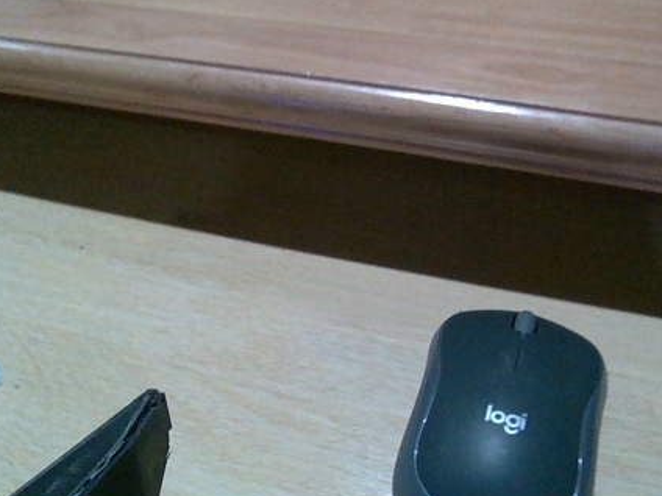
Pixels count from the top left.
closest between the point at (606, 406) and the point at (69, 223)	the point at (606, 406)
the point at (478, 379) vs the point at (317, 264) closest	the point at (478, 379)
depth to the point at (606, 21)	27.5 cm
